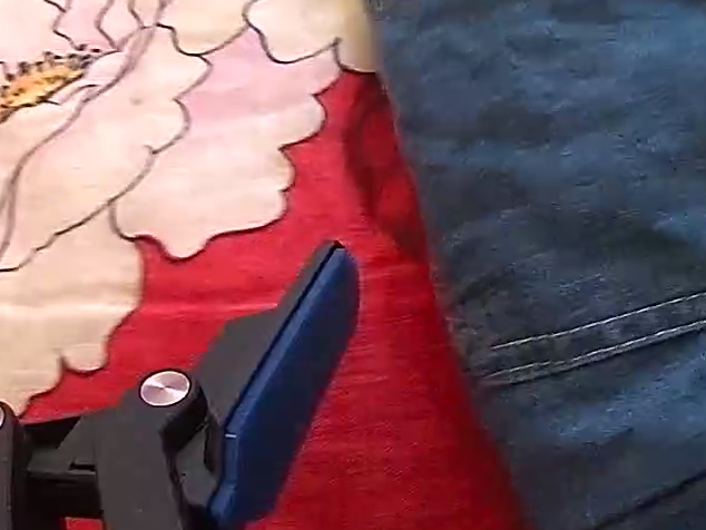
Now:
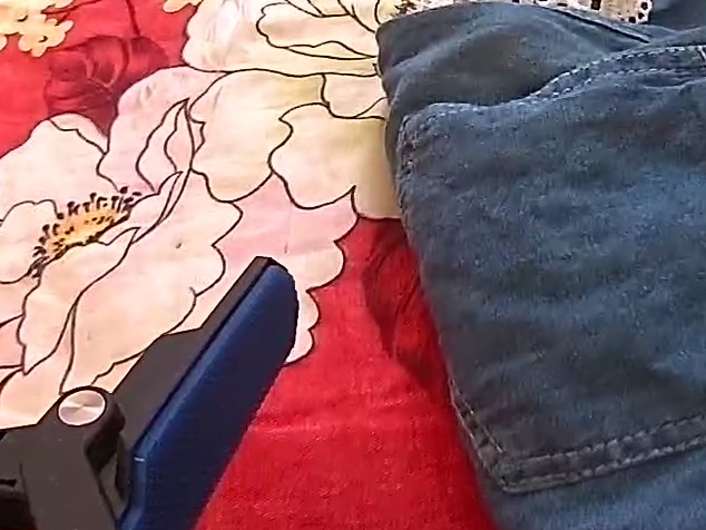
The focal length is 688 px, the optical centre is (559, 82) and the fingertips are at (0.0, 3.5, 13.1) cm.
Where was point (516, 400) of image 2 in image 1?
[491, 269]
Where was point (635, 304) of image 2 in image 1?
[632, 150]
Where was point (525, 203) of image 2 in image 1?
[501, 35]
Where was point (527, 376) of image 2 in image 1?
[504, 239]
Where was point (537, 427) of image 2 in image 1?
[513, 303]
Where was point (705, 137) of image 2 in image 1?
out of view
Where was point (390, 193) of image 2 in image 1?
[373, 44]
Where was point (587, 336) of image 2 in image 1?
[576, 187]
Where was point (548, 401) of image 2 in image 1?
[526, 270]
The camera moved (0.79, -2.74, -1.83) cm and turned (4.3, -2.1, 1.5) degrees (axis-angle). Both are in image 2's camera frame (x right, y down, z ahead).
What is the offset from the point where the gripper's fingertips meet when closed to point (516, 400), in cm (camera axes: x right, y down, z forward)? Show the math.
In image 1: (491, 269)
Lens distortion: too large to triangulate
Estimated depth: about 13.6 cm
Right of the camera: about -0.9 cm
Down from the camera: about 6.8 cm
Offset = (right, down, depth) - fingertips = (-0.9, 6.8, 13.6) - (0.0, 3.5, 13.1) = (-0.9, 3.3, 0.5) cm
If I closed now, would that point be between the fingertips? no
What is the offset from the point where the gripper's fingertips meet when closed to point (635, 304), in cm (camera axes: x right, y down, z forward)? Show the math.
In image 1: (632, 150)
Lens distortion: too large to triangulate
Estimated depth: about 14.4 cm
Right of the camera: about 1.6 cm
Down from the camera: about 4.8 cm
Offset = (right, down, depth) - fingertips = (1.6, 4.8, 14.4) - (0.0, 3.5, 13.1) = (1.6, 1.3, 1.3) cm
If I closed now, would that point be between the fingertips? maybe
